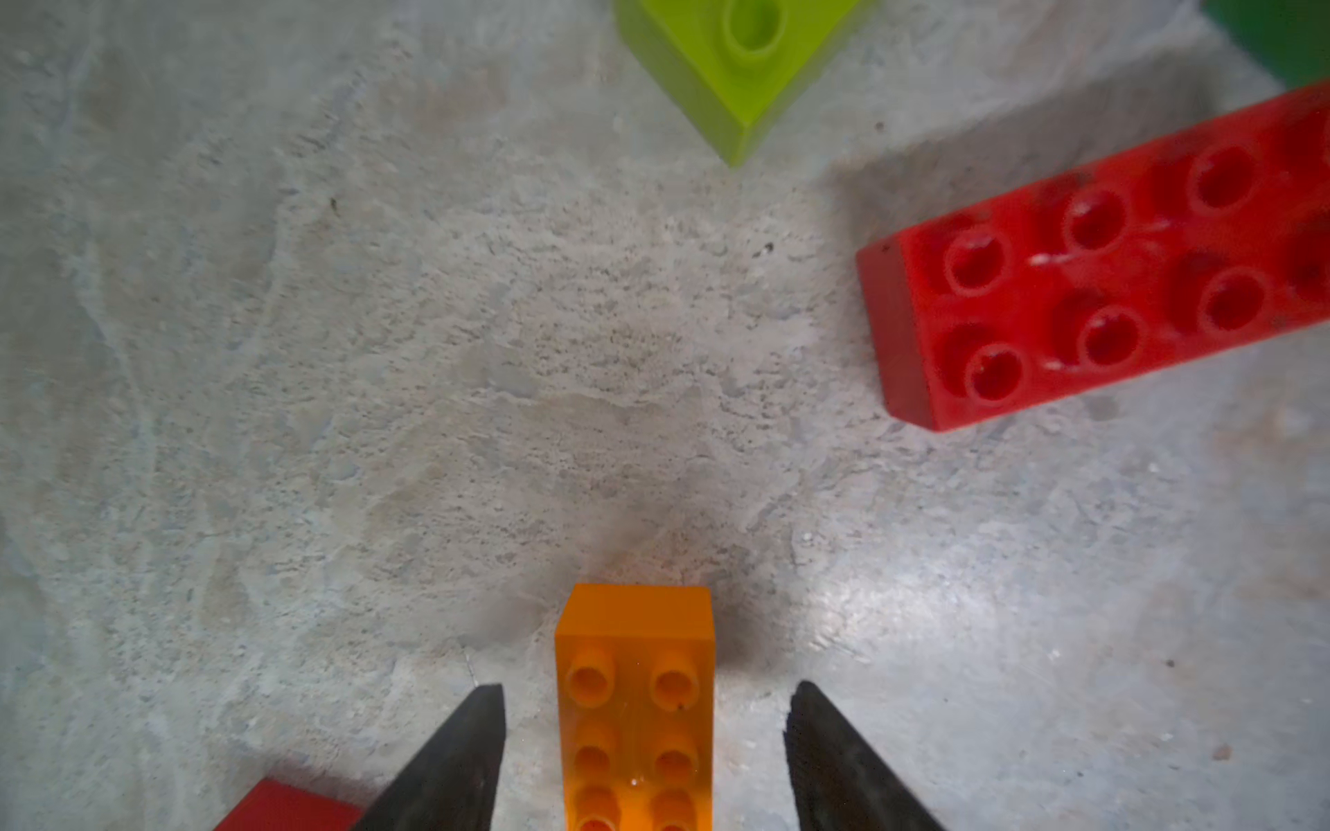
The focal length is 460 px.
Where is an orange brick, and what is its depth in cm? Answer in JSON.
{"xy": [634, 636], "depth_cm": 8.7}
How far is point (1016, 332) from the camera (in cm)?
7.3
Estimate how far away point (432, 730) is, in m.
0.118
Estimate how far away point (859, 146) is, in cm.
8.6
